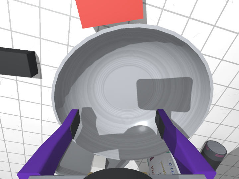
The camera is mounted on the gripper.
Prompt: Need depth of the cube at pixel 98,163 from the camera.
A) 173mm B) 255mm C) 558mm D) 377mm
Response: B

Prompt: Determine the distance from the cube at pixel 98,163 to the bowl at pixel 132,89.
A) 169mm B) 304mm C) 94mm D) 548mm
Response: A

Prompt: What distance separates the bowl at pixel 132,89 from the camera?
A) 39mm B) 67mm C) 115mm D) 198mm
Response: D

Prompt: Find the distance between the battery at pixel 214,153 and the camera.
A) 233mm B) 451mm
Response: A

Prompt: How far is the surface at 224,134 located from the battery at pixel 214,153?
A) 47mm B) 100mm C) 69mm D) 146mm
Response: A

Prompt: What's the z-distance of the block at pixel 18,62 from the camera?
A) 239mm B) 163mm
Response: B

